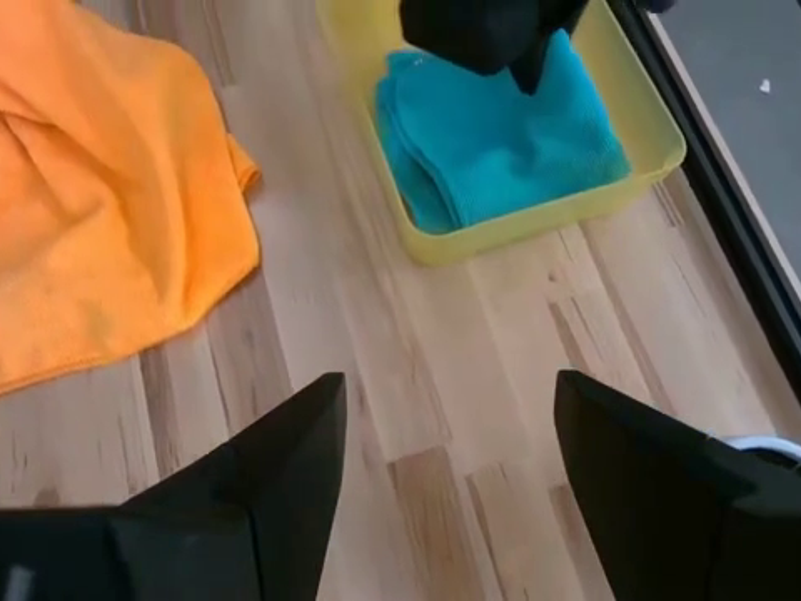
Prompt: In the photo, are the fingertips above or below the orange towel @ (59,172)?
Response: Below

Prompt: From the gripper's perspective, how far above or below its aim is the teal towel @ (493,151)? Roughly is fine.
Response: Up by 21mm

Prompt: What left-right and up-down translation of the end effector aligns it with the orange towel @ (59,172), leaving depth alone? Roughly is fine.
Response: Left by 239mm, up by 12mm

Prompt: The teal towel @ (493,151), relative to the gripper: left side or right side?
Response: Right

